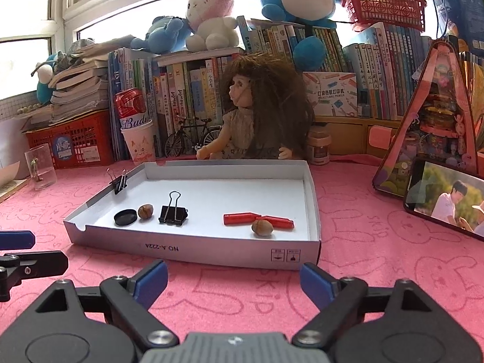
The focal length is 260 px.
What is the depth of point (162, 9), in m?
0.631
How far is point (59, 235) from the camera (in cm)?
30.8
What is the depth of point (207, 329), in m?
0.179
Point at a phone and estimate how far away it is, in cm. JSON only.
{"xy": [445, 195], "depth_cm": 25.9}
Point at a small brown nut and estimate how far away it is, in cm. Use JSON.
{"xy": [263, 227], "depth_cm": 27.9}
